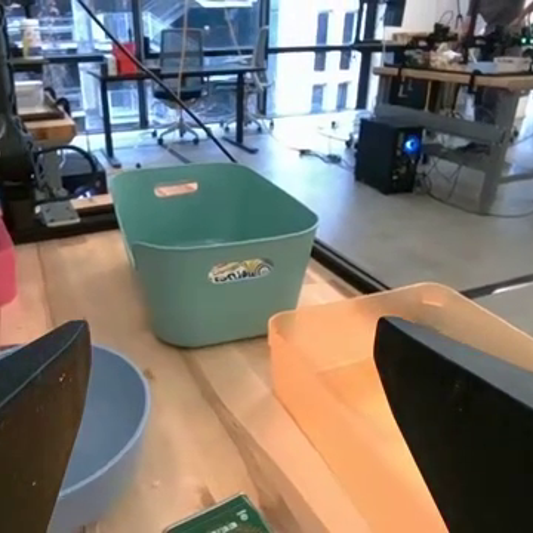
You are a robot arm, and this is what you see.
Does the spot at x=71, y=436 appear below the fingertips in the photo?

yes

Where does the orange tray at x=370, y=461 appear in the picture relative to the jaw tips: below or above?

below

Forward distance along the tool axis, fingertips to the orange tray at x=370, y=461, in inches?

~5.8 inches

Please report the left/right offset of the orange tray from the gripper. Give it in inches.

right by 3.9 inches

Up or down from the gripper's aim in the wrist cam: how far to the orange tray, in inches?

down by 6.7 inches

